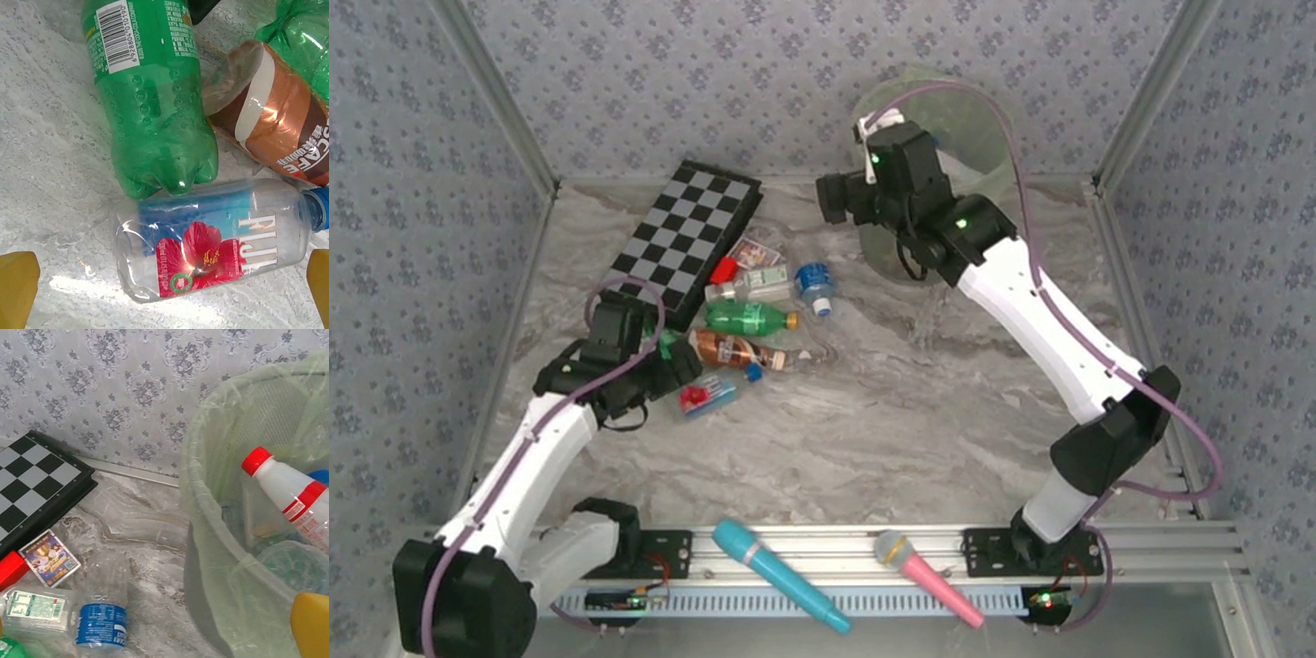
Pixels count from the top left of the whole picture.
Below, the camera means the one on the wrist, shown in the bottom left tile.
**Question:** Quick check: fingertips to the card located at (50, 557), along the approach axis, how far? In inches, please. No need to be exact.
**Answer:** Roughly 12 inches

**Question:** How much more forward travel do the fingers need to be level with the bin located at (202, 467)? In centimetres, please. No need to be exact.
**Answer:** Roughly 14 centimetres

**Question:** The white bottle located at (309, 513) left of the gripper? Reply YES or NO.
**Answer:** NO

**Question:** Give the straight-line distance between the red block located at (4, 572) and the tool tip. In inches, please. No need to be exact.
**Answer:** Roughly 16 inches

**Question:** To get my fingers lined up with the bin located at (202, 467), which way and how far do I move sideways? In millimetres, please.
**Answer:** 44 millimetres right

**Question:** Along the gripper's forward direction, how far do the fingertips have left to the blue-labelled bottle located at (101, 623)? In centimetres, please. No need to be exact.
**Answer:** Roughly 19 centimetres

